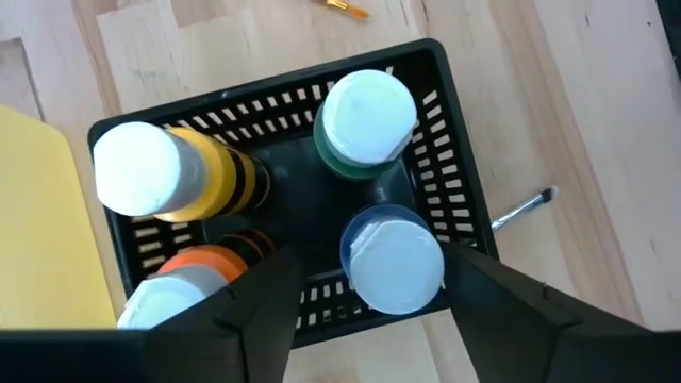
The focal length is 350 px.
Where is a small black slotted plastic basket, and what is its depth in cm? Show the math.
Location: (256, 115)
Endpoints: (117, 254), (474, 163)
Span in pixels = √((474 − 117)² + (254 − 163)²) = 368 px
True span ≈ 15.4 cm
Depth = focal length × true span ÷ span in pixels = 350 × 15.4 ÷ 368 = 14.6 cm
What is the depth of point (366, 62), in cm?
14.5
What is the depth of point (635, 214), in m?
0.200
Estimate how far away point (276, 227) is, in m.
0.195
